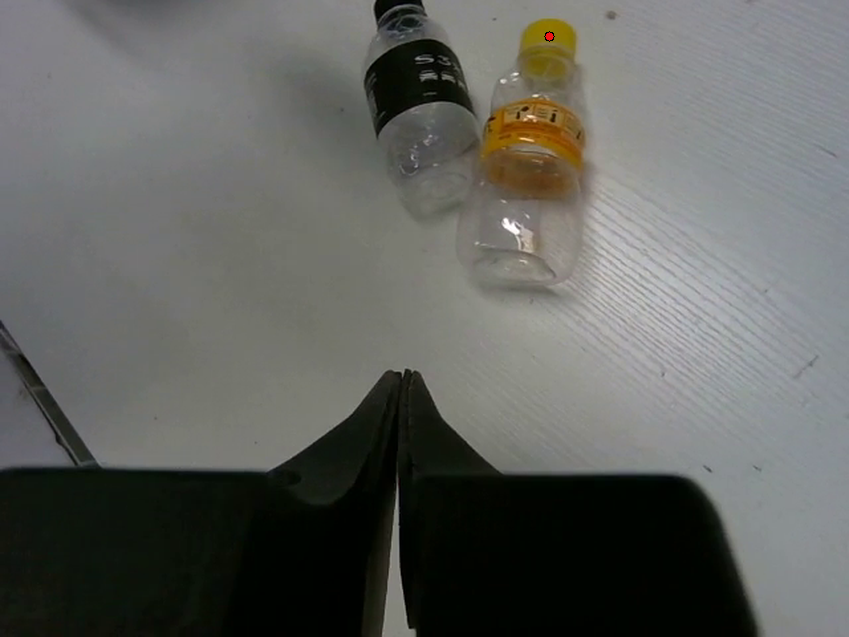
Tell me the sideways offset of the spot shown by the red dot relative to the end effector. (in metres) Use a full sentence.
Taken left-right from the claw, the spot shown by the red dot is located 0.074 m to the right.
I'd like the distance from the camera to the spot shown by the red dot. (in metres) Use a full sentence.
The spot shown by the red dot appears at a camera distance of 0.285 m.
